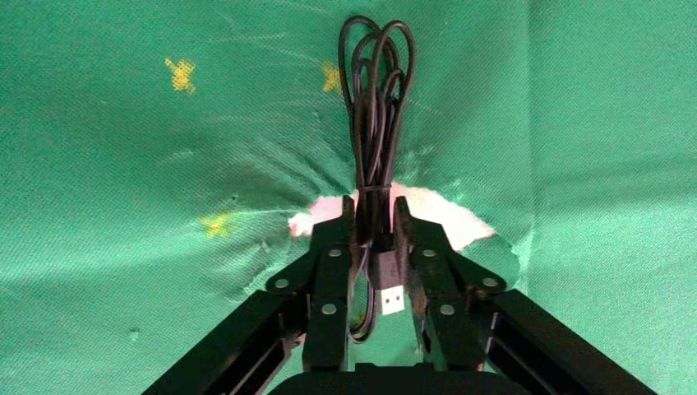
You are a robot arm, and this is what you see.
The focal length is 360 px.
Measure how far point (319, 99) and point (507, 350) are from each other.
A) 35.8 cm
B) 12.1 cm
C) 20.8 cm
B)
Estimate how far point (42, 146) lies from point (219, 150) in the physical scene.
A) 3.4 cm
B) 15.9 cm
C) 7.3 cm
C)
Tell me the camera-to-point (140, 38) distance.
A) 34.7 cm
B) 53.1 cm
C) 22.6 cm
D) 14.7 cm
D)
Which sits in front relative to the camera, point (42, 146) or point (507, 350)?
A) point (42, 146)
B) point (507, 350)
B)
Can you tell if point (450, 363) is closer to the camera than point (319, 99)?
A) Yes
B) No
A)
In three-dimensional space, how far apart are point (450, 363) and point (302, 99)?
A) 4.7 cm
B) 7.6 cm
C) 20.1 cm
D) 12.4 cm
D)
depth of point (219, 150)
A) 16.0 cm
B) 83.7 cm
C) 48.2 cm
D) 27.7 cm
A)
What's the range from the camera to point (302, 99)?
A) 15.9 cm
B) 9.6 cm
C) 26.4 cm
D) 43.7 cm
A)
